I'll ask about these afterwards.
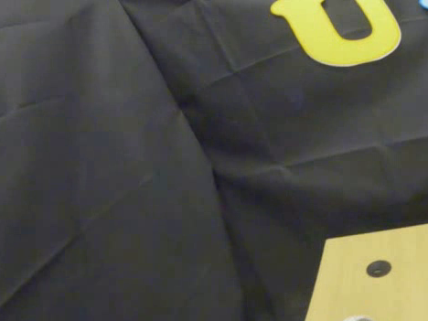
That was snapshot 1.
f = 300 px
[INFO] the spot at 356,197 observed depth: 0.89 m
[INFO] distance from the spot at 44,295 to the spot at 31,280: 0.05 m
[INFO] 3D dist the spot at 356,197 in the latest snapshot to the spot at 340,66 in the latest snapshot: 0.51 m
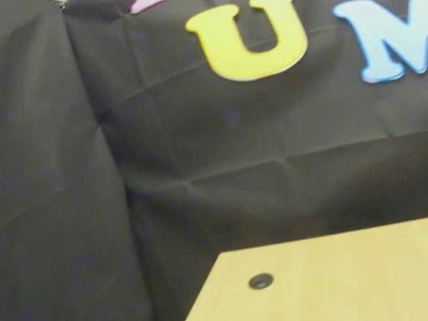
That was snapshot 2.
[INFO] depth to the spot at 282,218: 0.93 m
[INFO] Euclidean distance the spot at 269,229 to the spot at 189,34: 0.84 m
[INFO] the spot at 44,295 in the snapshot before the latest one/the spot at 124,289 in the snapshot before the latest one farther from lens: the spot at 124,289 in the snapshot before the latest one
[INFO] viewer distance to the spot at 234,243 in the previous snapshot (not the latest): 1.23 m
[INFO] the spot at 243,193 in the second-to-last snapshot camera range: 1.14 m
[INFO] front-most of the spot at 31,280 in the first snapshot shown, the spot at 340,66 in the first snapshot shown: the spot at 31,280 in the first snapshot shown
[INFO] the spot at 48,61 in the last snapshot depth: 0.96 m
